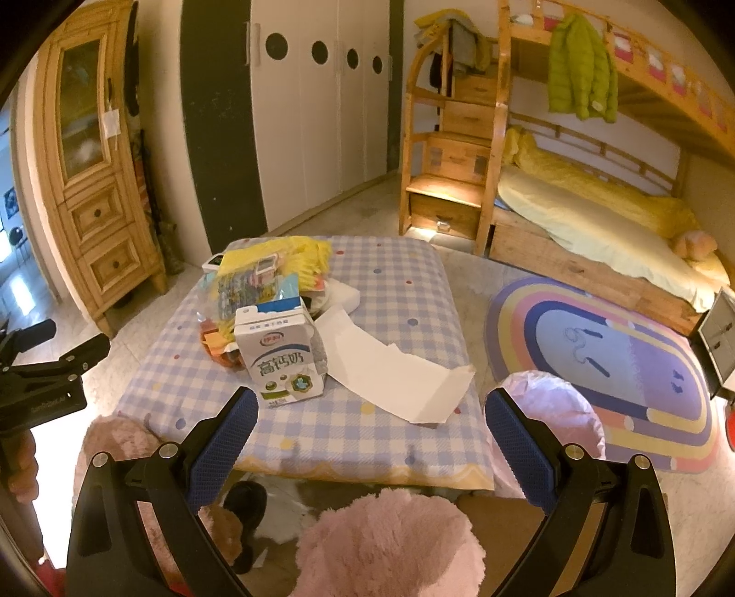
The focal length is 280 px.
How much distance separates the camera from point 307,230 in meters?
1.605

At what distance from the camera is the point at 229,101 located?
0.865 meters

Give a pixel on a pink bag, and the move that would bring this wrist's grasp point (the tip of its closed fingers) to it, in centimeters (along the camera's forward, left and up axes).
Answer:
(551, 413), offset (35.8, -38.6, -17.9)

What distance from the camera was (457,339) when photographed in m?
0.380

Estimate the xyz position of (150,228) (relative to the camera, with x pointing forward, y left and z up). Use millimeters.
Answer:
(1076, 1120, 434)

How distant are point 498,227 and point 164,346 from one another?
1368mm

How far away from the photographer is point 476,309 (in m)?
1.055

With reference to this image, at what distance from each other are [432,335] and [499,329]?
72.1 centimetres

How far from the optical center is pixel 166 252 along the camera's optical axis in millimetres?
1199

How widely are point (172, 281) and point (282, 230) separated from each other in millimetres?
695

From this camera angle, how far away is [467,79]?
1.529 meters

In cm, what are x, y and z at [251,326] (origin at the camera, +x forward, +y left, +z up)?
(22.3, 10.0, -1.1)

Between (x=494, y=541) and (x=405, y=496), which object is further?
(x=494, y=541)

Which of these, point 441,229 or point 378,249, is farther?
point 441,229

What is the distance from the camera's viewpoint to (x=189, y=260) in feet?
4.248

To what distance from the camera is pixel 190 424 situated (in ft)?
0.830

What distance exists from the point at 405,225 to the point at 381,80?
144.9cm

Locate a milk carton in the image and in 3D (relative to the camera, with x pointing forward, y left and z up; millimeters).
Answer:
(283, 356), at (250, 80, -40)

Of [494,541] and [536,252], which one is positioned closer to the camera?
[494,541]

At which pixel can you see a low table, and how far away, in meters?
(404, 285), 0.452 meters
